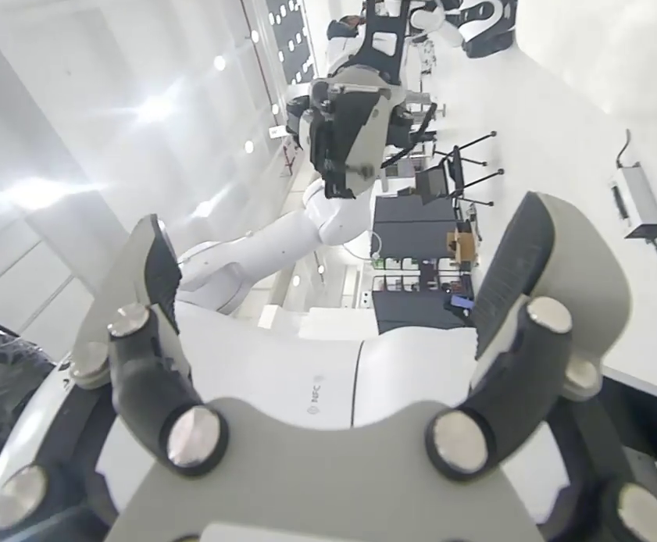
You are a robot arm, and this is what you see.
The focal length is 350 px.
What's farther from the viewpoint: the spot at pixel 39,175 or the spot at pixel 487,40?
spot at pixel 39,175
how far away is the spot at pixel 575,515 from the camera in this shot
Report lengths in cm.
8
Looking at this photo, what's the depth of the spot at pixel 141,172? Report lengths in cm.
438
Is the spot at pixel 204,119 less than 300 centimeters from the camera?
no
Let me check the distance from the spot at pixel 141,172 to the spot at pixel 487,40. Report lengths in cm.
425
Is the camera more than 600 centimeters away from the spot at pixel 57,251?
no
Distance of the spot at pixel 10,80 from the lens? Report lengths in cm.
274
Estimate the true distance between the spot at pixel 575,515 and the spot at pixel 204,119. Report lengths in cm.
639
